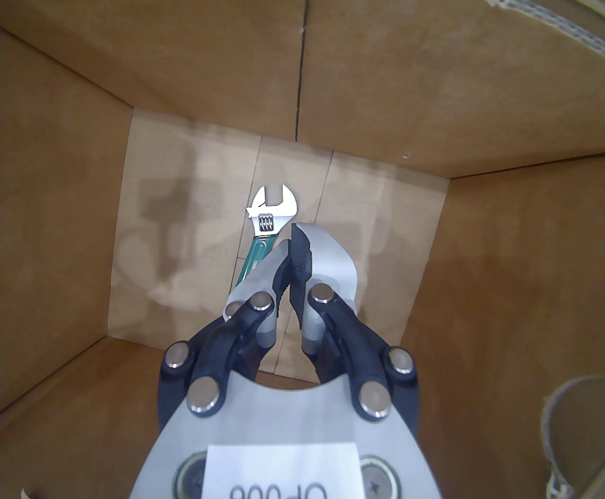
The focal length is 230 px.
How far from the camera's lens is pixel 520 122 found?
10.8 cm

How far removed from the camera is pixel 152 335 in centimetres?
23.5

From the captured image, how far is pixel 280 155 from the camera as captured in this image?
220 millimetres

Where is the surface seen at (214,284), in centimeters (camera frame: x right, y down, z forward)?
(-8.4, 4.5, 23.5)

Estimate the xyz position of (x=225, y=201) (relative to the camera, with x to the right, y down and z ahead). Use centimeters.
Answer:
(-7.1, -4.0, 22.8)

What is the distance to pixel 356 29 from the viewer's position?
0.081 metres

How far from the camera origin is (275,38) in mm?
94

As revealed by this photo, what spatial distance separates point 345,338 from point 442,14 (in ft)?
0.368

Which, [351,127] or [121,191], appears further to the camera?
[121,191]

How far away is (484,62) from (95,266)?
307 millimetres

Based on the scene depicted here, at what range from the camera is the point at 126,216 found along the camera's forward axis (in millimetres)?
226

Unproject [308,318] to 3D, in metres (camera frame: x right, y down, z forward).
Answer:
(0.005, 0.030, 0.088)

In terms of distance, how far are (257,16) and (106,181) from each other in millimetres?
202

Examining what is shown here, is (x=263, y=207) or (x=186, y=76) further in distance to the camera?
(x=263, y=207)

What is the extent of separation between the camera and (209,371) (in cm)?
6.2

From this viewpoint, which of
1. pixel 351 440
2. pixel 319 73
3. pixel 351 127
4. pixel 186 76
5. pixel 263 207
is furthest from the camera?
pixel 263 207

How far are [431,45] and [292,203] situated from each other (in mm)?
154

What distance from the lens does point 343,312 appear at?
81 millimetres

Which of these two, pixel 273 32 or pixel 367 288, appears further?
pixel 367 288

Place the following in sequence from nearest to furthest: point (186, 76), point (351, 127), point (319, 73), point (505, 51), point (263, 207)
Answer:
1. point (505, 51)
2. point (319, 73)
3. point (186, 76)
4. point (351, 127)
5. point (263, 207)

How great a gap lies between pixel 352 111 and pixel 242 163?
12.1 cm

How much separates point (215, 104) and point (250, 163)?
62 mm

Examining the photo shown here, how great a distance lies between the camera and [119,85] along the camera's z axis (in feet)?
0.532
